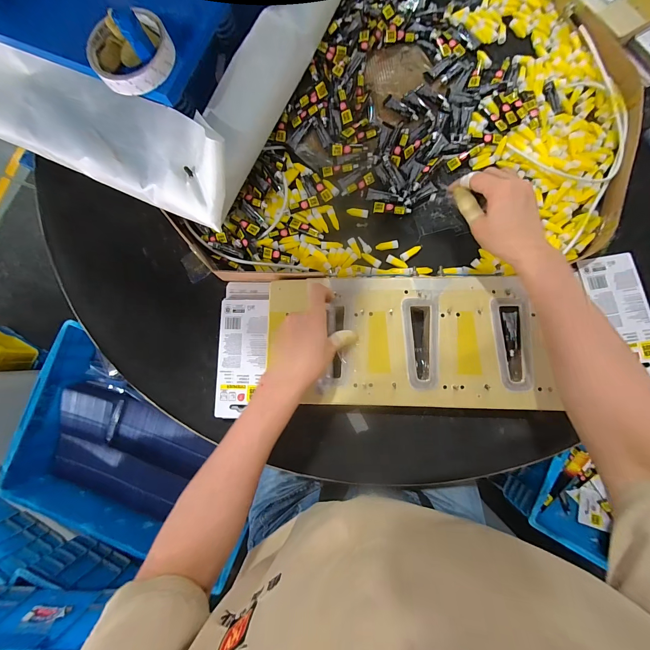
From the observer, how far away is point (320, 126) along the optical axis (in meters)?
0.46

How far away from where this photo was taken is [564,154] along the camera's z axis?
1.411 ft

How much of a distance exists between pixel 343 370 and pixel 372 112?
386 millimetres

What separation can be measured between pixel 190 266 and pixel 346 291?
0.25m

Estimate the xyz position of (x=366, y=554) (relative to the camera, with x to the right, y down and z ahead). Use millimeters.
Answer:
(31, 170, 230)

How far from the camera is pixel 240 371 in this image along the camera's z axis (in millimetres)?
414

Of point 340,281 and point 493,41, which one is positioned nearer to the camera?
point 340,281

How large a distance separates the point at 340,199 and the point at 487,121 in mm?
242

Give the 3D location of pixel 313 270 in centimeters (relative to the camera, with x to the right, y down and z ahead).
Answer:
(-1.6, -7.7, 42.5)

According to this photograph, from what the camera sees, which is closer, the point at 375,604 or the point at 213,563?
the point at 375,604

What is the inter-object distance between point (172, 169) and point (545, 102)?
0.54 m

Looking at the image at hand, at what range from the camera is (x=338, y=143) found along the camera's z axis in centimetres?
45.4

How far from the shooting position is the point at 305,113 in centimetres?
46.5

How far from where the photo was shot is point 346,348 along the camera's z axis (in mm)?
389

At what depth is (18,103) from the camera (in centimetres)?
41.7

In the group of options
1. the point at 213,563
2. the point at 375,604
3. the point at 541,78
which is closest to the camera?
the point at 375,604

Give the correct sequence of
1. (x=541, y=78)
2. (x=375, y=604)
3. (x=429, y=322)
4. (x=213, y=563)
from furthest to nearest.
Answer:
(x=541, y=78), (x=429, y=322), (x=213, y=563), (x=375, y=604)

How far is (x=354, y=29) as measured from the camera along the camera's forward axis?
1.551ft

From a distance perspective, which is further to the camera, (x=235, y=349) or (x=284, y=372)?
(x=235, y=349)

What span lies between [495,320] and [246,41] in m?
0.48

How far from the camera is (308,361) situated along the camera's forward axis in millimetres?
317

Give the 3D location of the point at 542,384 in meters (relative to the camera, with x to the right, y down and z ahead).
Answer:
(0.259, 0.070, 0.367)

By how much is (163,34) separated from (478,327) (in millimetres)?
493
